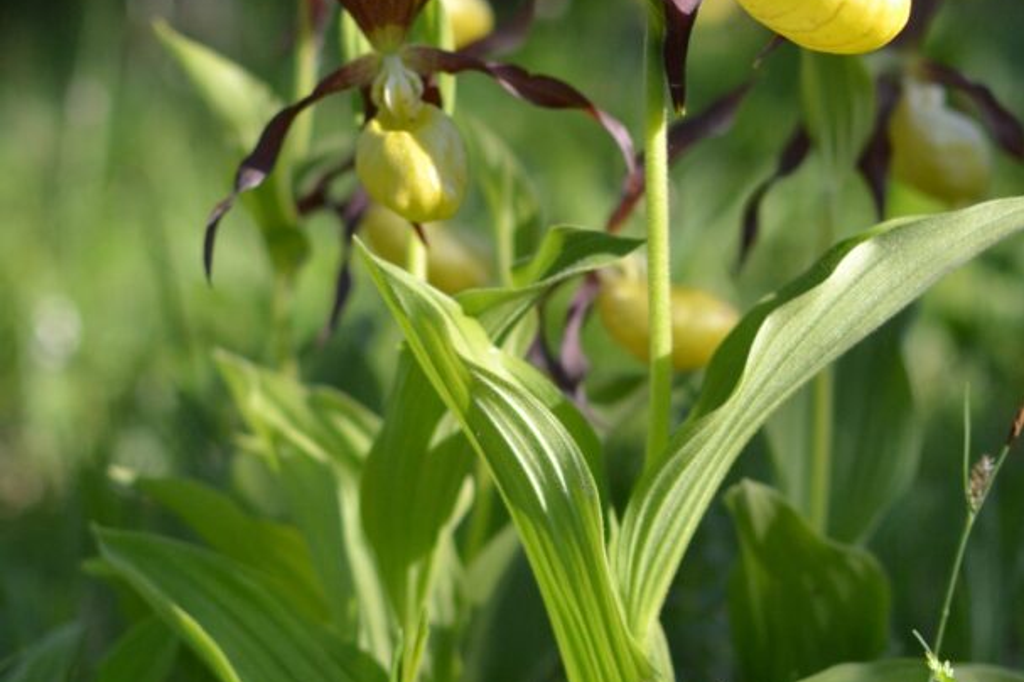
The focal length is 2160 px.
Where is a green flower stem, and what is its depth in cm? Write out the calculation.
Position in the image: (657, 235)
Opposite edges: (652, 21), (660, 454)
Size in pixels = √((660 - 652)² + (454 - 21)²) = 433 px
Physical size ≈ 7.3 cm
Distance = focal length · physical size / size in pixels = 2160 · 7.3 / 433 = 36.4 cm
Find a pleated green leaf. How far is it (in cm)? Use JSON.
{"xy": [554, 547], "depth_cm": 35.6}
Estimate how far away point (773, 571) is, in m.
0.415
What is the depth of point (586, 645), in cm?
36.1
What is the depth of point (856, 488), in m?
0.452
